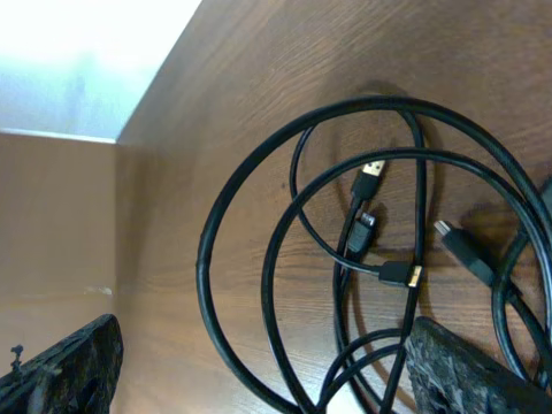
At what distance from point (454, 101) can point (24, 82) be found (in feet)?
2.674

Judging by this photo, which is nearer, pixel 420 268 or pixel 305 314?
pixel 420 268

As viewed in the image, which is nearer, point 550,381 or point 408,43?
point 550,381

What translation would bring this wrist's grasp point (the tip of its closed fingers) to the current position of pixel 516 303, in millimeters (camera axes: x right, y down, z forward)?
(120, 12, 88)

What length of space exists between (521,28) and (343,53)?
5.21 inches

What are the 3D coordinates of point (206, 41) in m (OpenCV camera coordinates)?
(-0.100, -0.237, 0.531)

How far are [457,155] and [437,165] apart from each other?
0.039m

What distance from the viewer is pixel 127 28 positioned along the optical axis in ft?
1.973

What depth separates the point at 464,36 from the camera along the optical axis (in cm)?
21.7

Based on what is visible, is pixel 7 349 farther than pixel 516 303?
Yes

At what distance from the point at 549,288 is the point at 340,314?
0.483ft

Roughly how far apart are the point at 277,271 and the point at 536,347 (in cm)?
22.3

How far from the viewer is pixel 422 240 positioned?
23.1cm

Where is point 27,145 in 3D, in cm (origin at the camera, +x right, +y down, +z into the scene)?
(-64.6, -16.0, 94.3)

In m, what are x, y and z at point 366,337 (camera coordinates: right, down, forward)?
(0.061, 0.089, 0.256)

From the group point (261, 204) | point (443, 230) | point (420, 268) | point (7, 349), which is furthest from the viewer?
point (7, 349)

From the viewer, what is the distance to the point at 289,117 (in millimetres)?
357

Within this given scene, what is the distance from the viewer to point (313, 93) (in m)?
0.327

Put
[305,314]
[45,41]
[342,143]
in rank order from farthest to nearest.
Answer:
[45,41] > [305,314] > [342,143]

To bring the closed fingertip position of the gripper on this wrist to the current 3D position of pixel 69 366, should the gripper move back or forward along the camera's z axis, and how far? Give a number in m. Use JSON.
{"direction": "back", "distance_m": 0.025}

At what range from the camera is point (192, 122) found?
563 mm

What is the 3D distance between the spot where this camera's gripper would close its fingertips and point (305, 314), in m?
0.239

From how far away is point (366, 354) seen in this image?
0.268m

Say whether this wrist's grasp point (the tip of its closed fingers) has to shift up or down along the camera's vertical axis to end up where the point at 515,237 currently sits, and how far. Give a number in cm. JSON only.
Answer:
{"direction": "up", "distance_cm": 2.0}

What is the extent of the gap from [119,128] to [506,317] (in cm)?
98.6

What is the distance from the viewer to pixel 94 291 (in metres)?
0.947

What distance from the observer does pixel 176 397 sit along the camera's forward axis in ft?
1.893
